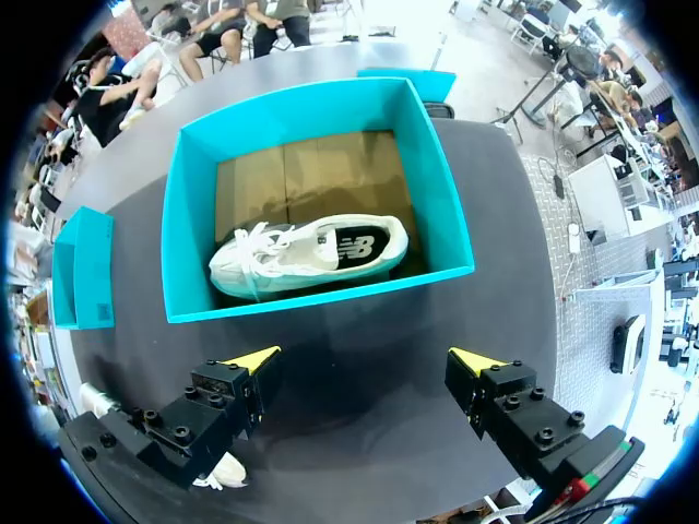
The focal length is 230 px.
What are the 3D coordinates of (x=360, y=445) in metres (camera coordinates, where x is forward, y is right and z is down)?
(0.330, -0.008, 0.326)

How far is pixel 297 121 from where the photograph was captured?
0.319 m

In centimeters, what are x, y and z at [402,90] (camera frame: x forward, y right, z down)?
(27.7, 5.8, -28.0)

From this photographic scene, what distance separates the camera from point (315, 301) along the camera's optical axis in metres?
0.220

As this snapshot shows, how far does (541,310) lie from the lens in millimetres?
379

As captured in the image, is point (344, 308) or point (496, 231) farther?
point (496, 231)

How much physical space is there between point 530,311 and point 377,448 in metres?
0.402

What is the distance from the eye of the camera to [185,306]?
236 millimetres

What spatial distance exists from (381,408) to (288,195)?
15.64 inches

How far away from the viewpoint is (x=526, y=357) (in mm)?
367

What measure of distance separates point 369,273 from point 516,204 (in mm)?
369

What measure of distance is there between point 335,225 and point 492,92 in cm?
221.4

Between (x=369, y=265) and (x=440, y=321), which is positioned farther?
(x=440, y=321)

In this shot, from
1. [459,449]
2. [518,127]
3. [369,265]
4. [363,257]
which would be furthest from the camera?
[518,127]

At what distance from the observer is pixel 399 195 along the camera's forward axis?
376mm

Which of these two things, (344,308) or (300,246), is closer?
(300,246)

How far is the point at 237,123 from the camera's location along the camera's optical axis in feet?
0.901

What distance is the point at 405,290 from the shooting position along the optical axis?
0.363m

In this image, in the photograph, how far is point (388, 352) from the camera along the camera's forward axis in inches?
13.86

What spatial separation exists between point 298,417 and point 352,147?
493 mm

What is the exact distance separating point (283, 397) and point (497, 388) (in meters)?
0.376

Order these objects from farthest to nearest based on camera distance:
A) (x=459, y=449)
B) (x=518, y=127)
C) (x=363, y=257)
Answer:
(x=518, y=127), (x=459, y=449), (x=363, y=257)

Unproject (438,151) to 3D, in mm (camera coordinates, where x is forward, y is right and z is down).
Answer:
(247, 90, -145)
